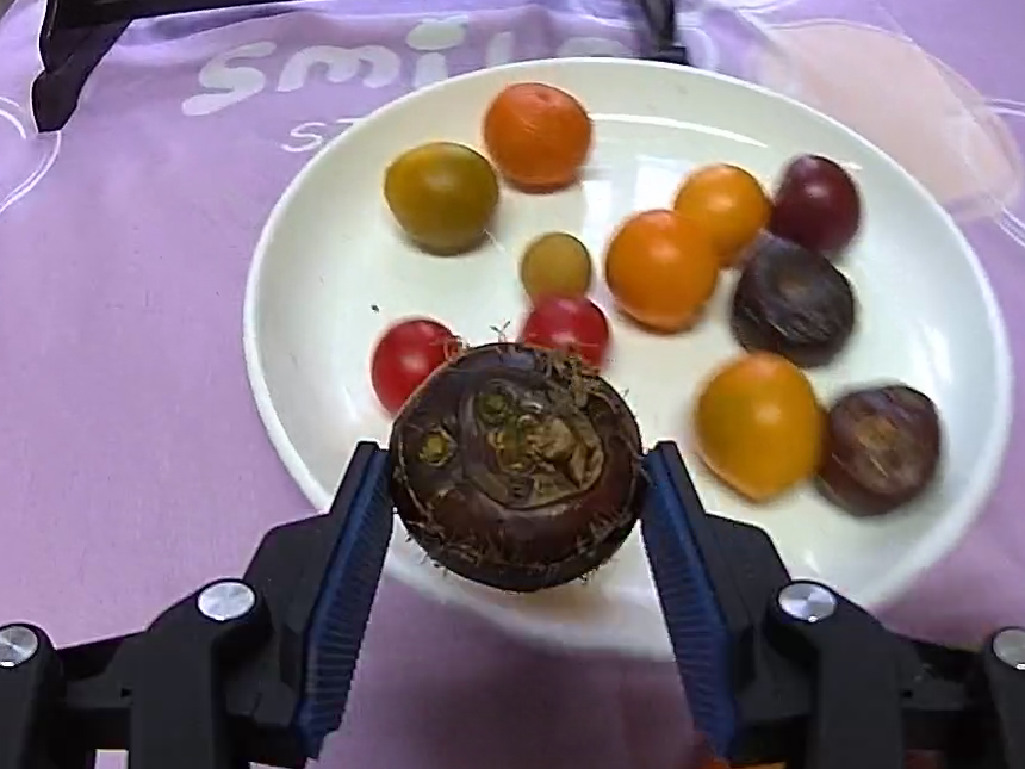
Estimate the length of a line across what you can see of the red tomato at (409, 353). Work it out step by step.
Physical span: about 2.7 cm
Endpoints: (374, 388), (440, 324)
Apparent span = sqrt((440 - 374)^2 + (388 - 324)^2) = 92 px
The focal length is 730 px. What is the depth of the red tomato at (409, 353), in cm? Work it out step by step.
Distance from the camera = focal length * physical span / apparent span = 730 * 2.7 / 92 = 21.4 cm
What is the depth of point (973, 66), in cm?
37.5
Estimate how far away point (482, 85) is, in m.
0.308
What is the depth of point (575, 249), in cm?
24.2
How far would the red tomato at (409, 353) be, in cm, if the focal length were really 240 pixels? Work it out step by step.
Distance from the camera = focal length * physical span / apparent span = 240 * 2.7 / 92 = 7.0 cm
